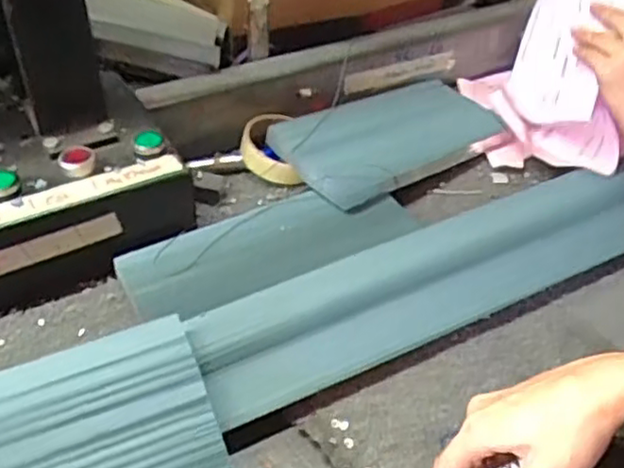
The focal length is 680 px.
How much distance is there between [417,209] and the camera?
2.179ft

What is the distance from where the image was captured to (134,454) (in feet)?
1.41

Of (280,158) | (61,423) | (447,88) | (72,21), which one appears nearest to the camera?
(61,423)

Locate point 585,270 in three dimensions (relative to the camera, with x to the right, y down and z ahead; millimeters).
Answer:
(239, 31, 591)

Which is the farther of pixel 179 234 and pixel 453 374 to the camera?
pixel 179 234

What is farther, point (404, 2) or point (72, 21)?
point (404, 2)

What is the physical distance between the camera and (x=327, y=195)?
637 mm

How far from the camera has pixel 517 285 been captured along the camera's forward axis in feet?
1.87

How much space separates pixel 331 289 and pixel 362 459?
0.415 ft

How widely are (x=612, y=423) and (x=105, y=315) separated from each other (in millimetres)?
383

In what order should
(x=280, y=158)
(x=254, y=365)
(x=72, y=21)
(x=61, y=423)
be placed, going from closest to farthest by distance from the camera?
(x=61, y=423)
(x=254, y=365)
(x=72, y=21)
(x=280, y=158)

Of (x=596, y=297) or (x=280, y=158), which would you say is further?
(x=280, y=158)

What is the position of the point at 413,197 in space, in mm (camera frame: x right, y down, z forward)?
(101, -36, 670)

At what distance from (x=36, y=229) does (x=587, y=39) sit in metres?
0.50

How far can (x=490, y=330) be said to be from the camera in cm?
55.4

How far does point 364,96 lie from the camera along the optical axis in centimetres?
77.0

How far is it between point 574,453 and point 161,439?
245mm

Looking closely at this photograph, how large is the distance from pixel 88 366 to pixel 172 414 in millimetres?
64

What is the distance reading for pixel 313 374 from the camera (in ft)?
1.66

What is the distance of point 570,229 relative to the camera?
23.45 inches

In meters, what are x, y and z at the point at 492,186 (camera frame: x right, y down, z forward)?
(0.188, -0.050, 0.700)

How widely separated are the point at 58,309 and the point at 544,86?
0.51 m

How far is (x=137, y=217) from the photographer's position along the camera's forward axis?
1.890 ft
